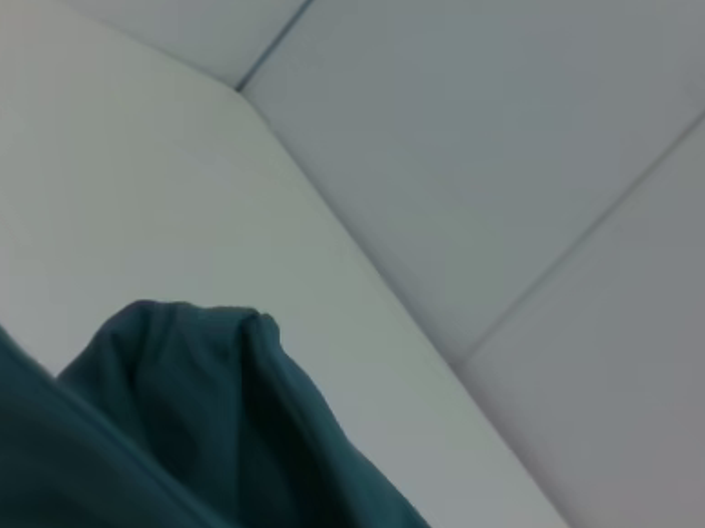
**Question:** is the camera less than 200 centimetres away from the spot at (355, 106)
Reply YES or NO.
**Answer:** YES

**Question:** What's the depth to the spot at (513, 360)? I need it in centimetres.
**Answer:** 88.8 centimetres

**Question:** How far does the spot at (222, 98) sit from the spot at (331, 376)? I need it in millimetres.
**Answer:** 416 millimetres

